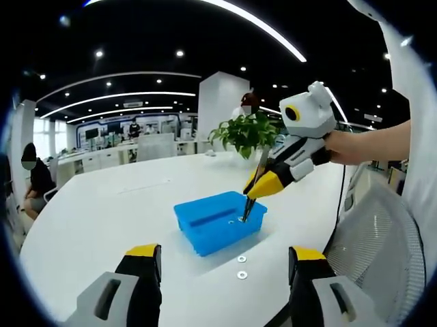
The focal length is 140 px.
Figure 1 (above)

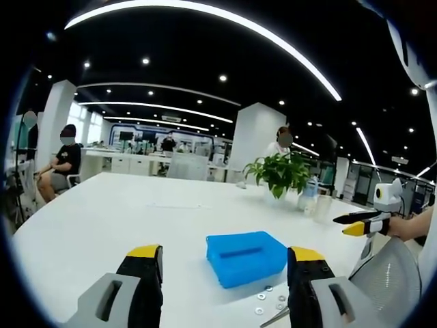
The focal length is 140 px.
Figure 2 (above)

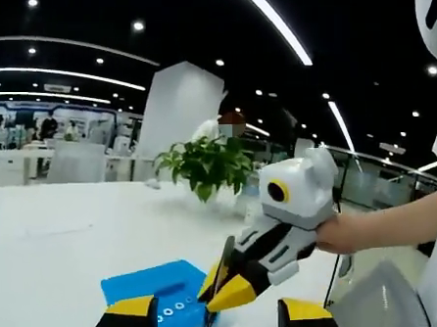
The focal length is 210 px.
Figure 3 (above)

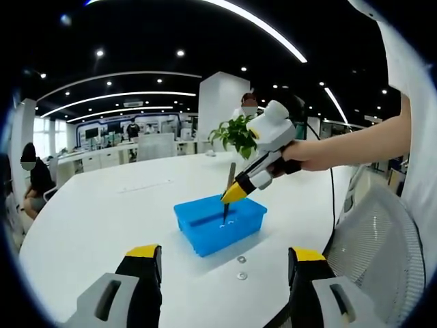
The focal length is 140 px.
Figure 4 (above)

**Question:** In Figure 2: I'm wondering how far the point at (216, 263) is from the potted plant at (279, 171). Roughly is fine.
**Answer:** About 607 mm, straight-line.

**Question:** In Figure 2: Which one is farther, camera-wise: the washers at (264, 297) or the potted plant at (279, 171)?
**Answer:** The potted plant is the more distant one.

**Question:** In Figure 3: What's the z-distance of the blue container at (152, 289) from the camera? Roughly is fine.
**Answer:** The blue container at (152, 289) sits about 290 mm away.

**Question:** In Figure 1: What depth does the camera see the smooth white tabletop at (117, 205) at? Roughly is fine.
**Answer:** I'd say 357 mm.

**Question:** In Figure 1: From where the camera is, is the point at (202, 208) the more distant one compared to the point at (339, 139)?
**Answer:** yes

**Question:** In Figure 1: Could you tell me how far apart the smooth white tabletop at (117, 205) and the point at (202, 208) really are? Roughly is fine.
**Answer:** I get 293 mm.

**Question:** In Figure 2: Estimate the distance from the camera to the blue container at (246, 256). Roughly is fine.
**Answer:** Roughly 316 mm.

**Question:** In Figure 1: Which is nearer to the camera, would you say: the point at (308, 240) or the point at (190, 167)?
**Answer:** It looks like the point at (308, 240) is nearer.

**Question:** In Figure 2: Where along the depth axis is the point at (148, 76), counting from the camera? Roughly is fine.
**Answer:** Roughly 2338 mm.

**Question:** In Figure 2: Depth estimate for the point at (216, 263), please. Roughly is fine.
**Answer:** 229 mm.

